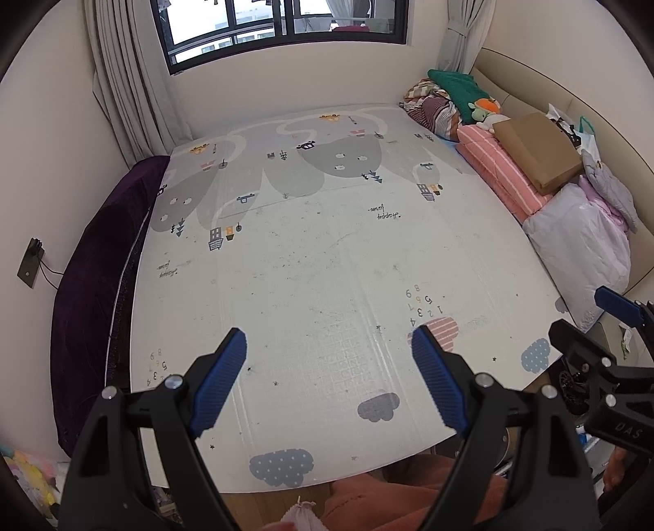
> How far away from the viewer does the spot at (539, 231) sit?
72.9 centimeters
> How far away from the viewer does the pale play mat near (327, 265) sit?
76.0 centimeters
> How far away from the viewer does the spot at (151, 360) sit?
59.1 centimeters
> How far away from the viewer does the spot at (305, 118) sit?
134.1 centimeters
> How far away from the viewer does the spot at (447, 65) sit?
115.2 centimeters
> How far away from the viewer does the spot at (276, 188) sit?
95.4 centimeters
